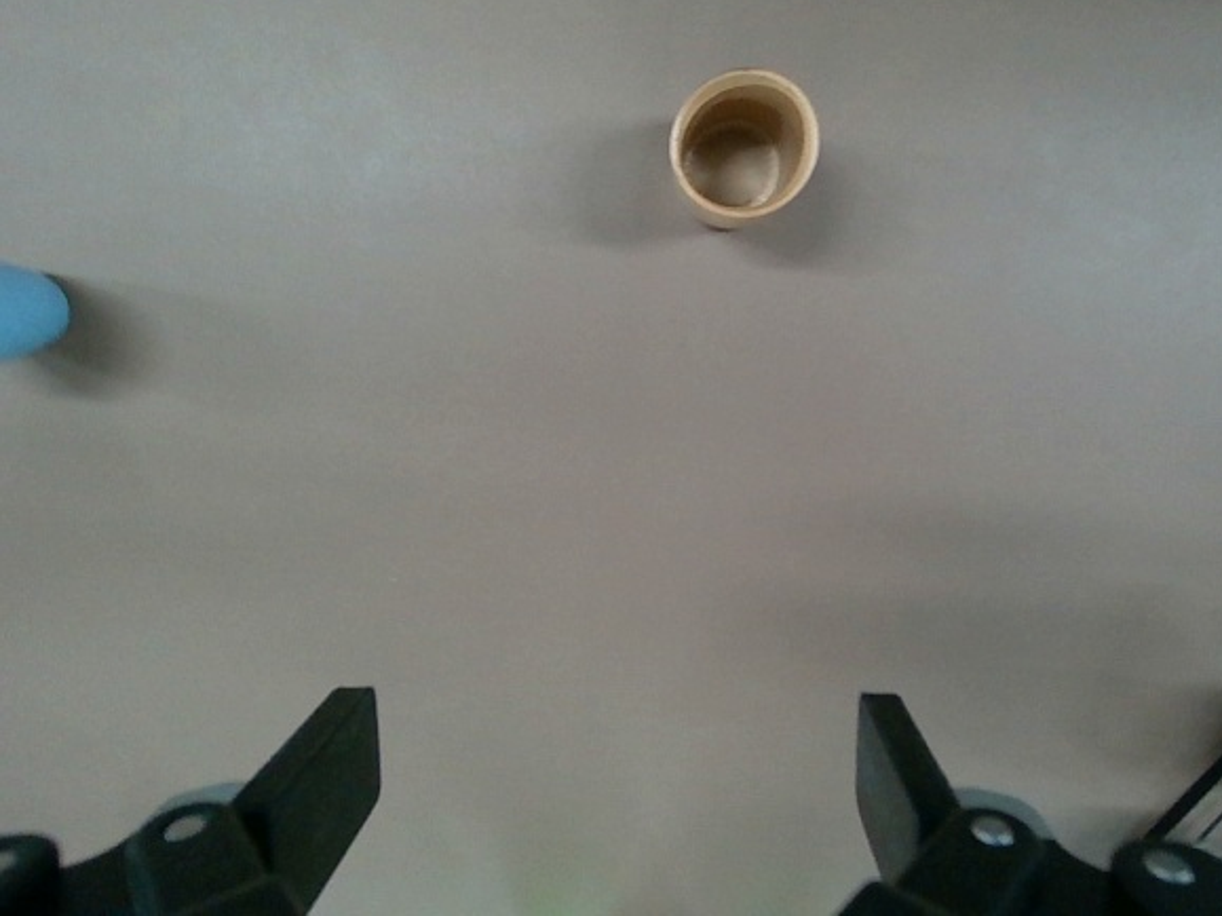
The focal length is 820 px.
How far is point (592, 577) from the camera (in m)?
0.625
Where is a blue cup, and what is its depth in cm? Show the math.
Position in the image: (26, 311)
Edges: (35, 271), (35, 353)
Span in the image = 353 - 271 = 82 px
Actual span ≈ 5.6 cm
Distance from the camera = focal length × actual span / span in the image = 820 × 5.6 / 82 = 56.0 cm
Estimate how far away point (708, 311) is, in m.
0.593
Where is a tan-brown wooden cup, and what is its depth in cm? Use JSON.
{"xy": [746, 148], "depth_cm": 56.3}
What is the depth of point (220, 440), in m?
0.604
